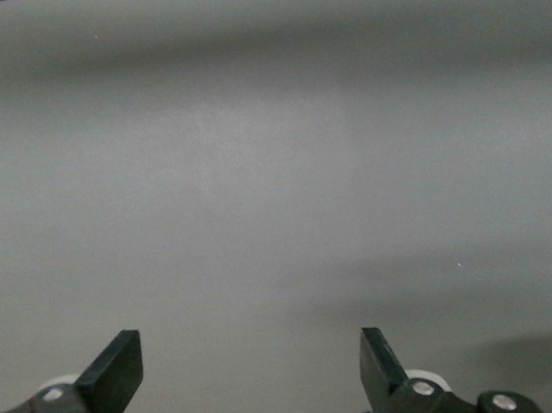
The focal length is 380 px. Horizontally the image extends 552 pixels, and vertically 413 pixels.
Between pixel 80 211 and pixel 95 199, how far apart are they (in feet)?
0.100

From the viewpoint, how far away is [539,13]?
50.9 cm

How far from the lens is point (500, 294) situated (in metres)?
0.529

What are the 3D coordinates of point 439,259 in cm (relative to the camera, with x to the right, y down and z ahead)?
(23.4, 7.5, 53.3)

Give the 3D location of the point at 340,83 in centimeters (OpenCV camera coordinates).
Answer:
(9.2, -17.4, 53.1)

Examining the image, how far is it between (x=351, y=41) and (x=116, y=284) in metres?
0.497

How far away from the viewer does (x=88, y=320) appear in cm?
57.4

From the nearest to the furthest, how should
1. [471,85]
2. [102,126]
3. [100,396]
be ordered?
[100,396] → [471,85] → [102,126]

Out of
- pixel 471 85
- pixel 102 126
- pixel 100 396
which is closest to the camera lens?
pixel 100 396

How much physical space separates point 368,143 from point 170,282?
0.356 meters

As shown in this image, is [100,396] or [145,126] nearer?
[100,396]

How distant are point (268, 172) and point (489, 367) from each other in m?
0.427

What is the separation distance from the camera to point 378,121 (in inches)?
20.86

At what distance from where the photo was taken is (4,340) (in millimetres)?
585

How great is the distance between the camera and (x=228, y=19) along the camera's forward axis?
538 millimetres

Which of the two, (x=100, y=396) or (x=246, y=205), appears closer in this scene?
(x=100, y=396)

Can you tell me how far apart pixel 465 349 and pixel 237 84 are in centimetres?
50.6

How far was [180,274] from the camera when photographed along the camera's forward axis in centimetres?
56.0

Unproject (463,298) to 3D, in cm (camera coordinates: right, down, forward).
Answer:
(26.9, 13.2, 53.3)

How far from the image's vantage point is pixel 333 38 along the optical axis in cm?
52.9

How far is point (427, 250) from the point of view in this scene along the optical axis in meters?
0.533

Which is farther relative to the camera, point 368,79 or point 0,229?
point 0,229

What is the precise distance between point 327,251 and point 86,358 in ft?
1.344
